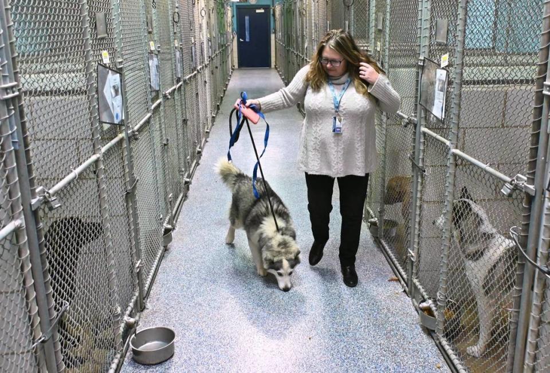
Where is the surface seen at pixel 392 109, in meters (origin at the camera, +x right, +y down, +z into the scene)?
(0.71, -0.46, 2.87)

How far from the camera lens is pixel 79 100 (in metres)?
1.98

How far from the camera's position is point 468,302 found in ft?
7.77

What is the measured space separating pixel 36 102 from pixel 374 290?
2.36m

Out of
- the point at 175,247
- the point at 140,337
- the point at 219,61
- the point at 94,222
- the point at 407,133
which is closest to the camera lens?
the point at 94,222

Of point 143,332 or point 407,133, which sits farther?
point 407,133

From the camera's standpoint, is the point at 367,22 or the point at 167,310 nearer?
the point at 167,310

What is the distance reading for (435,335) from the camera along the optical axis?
2.64 metres

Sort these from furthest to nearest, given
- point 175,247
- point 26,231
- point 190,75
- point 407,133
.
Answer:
1. point 190,75
2. point 175,247
3. point 407,133
4. point 26,231

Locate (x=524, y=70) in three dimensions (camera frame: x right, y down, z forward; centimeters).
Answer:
(108, -51, 206)

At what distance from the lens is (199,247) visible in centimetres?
388

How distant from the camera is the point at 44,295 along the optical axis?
152cm

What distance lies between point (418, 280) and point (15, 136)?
7.80 ft

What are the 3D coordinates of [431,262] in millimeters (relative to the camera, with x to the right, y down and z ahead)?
(956, 463, 2900)

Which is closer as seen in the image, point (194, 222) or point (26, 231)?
point (26, 231)

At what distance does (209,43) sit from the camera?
28.2 ft

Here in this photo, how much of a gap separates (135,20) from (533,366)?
110 inches

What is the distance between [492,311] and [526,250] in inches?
23.9

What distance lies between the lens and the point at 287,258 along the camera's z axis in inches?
124

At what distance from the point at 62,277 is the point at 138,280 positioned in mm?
1063

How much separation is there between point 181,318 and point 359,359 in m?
1.09

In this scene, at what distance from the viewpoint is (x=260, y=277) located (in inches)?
135

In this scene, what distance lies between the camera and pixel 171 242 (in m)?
3.95
